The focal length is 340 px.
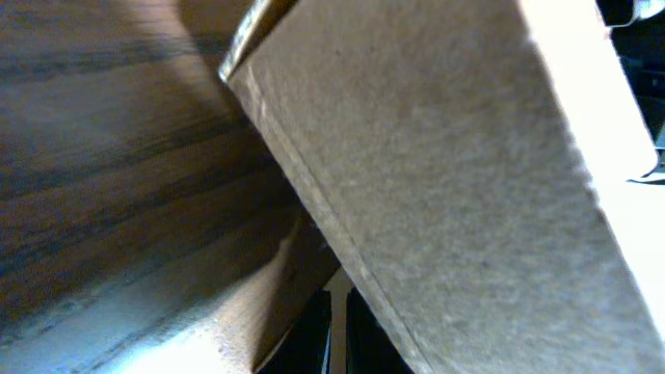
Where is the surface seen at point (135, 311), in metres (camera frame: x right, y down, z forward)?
(-0.039, 0.024, 0.065)

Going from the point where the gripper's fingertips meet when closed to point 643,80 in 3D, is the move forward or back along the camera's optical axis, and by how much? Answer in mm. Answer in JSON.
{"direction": "forward", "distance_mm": 105}

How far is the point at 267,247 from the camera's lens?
0.324 ft

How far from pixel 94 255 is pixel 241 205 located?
0.033 metres

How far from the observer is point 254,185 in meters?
0.084

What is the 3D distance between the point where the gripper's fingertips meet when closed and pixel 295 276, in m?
0.030

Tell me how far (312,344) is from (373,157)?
0.040m

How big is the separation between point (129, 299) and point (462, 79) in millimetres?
68

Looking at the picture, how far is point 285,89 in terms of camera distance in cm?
5.1

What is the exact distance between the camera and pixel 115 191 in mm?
54

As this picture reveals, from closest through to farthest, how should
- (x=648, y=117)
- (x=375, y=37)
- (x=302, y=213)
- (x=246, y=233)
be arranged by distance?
(x=375, y=37) < (x=246, y=233) < (x=302, y=213) < (x=648, y=117)

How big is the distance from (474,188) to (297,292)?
3.86 inches

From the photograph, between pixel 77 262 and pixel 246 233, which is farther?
pixel 246 233

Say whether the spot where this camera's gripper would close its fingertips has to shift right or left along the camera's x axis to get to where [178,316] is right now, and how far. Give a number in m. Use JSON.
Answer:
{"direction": "left", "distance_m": 0.035}

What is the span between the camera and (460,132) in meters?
0.041

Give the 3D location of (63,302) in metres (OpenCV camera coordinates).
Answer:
(-0.043, 0.018, 0.053)

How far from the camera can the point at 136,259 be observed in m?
0.061

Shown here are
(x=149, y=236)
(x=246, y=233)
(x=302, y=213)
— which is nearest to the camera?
(x=149, y=236)

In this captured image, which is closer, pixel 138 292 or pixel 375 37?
pixel 375 37

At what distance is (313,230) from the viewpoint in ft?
0.400

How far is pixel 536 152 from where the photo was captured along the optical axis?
0.038 m

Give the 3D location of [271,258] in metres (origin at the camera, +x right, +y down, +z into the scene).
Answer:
(-0.019, 0.022, 0.103)

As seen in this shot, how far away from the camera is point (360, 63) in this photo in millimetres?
43

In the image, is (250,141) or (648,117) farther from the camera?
(648,117)

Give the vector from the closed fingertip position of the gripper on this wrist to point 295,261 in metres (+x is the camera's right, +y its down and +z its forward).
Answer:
(-0.013, -0.008, 0.023)
